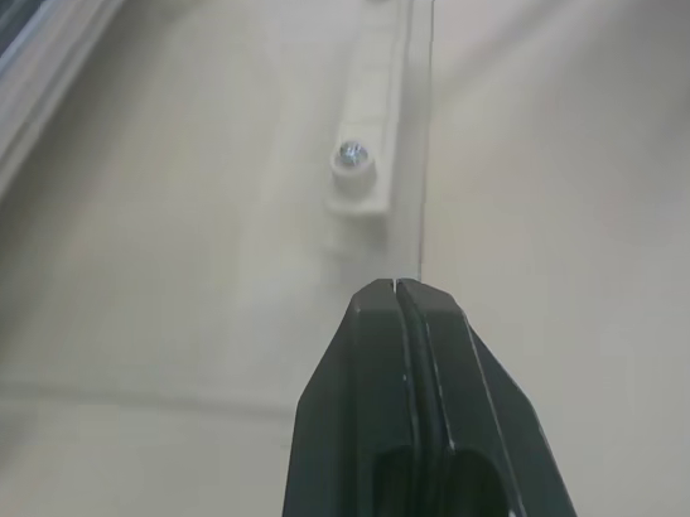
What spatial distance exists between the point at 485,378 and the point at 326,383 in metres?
0.022

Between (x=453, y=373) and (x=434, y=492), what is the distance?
0.048ft

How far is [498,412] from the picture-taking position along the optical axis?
0.201 ft

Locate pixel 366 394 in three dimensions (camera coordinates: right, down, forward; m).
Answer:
(0.003, 0.017, 0.063)

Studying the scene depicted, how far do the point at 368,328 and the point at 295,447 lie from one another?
0.78 inches

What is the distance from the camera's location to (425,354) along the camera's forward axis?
6.7cm

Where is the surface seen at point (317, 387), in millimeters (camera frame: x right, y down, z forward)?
(-4, 18, 69)

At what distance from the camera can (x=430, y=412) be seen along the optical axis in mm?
60

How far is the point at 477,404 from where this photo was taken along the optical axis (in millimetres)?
60

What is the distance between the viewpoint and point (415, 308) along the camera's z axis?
0.075 meters

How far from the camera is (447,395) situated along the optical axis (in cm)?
6.1

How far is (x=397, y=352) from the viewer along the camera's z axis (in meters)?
0.069

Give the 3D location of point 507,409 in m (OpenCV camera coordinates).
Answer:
(0.021, 0.019, 0.063)

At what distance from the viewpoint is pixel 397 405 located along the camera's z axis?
0.061m

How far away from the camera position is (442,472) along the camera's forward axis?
57 mm
